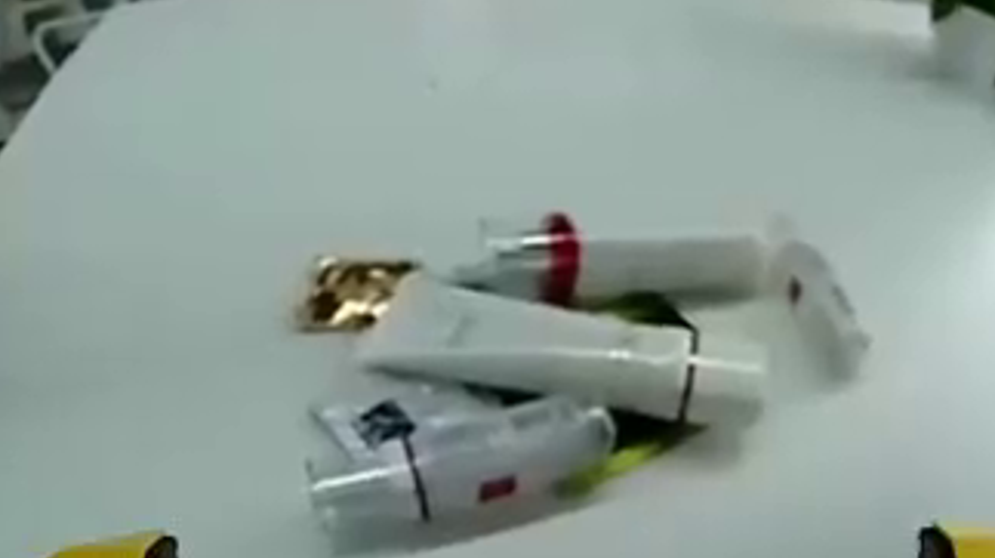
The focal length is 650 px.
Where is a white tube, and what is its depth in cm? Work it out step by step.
Position in the image: (448, 334)
Endpoints: (382, 319), (761, 385)
Apparent size = sqrt((761 - 382)**2 + (385 - 319)**2) = 385 px
True size ~ 19.0 cm
Distance = focal length * true size / apparent size = 650 * 19.0 / 385 = 32.1 cm
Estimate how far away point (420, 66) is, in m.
0.665
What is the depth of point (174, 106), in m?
0.558
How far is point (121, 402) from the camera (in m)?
0.278
